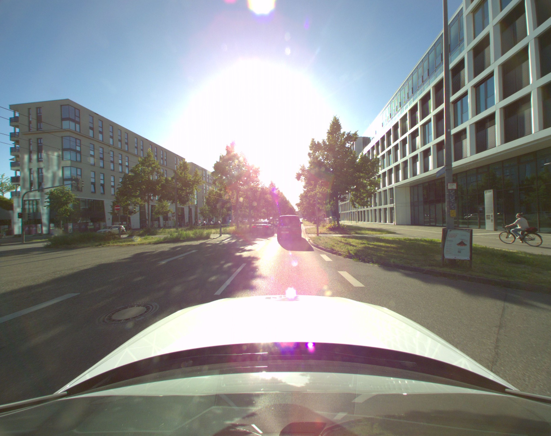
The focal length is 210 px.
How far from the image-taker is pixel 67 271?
6.50 meters

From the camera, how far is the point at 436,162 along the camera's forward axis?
2460 cm

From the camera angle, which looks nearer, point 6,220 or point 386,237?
point 386,237

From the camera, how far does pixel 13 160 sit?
135ft

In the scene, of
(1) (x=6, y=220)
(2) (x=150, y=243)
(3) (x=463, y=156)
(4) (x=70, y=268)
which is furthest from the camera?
(1) (x=6, y=220)

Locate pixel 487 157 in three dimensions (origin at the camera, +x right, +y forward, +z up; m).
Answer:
(18.20, 18.03, 5.15)

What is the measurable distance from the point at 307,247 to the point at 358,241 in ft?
11.3

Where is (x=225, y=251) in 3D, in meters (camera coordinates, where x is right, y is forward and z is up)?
(-2.56, 9.81, -1.64)

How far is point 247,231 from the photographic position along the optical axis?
2264cm

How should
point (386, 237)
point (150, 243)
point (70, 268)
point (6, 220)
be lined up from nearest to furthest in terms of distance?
1. point (70, 268)
2. point (150, 243)
3. point (386, 237)
4. point (6, 220)

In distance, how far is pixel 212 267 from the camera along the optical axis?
6.60 m

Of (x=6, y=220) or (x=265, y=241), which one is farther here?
(x=6, y=220)

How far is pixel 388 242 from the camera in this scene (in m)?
11.9

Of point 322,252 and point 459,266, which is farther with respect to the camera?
point 322,252

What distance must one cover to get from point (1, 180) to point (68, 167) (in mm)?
22054

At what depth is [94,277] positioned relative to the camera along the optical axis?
556 cm

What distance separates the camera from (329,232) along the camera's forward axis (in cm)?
2048

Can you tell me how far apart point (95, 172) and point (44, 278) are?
169ft

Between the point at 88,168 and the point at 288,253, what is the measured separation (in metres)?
53.0

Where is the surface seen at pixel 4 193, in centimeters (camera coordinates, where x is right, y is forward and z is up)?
(-6196, 4653, 521)

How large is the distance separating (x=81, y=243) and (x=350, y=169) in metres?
22.8

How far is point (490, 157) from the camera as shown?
17.9 metres

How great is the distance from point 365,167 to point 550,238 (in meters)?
12.1
